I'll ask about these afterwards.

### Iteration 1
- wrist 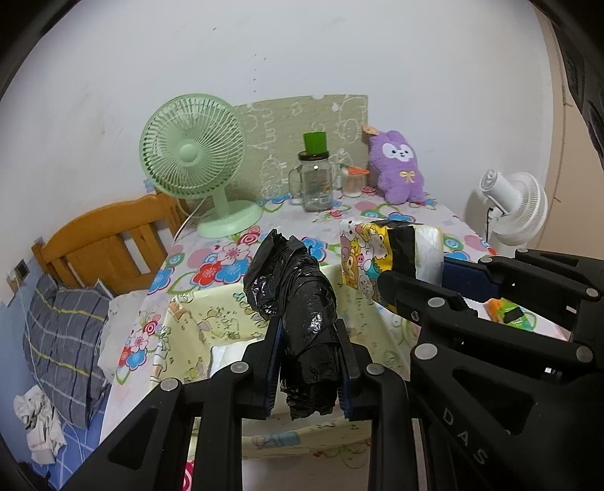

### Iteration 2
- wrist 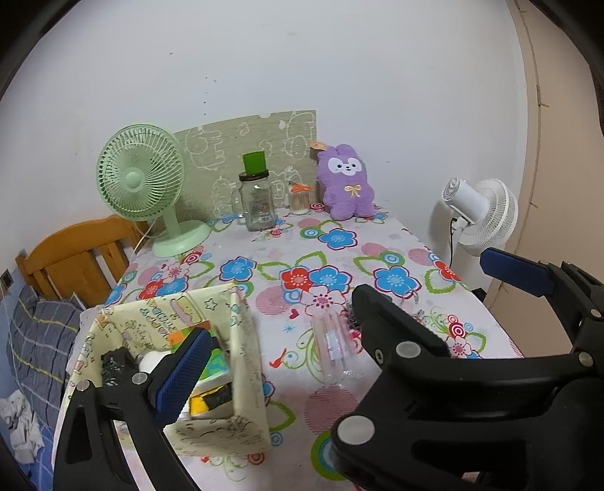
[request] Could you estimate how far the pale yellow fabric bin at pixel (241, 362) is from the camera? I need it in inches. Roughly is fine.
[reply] 6 inches
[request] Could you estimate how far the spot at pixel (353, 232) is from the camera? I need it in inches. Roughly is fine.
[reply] 20 inches
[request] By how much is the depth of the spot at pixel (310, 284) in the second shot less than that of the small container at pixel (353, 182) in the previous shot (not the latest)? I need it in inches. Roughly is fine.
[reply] 8 inches
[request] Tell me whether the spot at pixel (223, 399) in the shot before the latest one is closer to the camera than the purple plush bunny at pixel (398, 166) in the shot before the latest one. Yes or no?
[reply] Yes
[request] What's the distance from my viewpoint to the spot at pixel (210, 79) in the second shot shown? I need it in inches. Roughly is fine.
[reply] 17 inches
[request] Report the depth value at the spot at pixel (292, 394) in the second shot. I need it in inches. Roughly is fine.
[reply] 9 inches
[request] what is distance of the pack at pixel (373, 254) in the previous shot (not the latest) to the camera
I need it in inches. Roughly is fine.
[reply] 5 inches
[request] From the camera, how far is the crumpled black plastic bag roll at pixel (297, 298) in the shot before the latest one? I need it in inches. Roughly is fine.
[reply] 4 inches
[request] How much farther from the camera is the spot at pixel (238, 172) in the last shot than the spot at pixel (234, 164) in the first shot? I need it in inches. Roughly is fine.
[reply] 8 inches
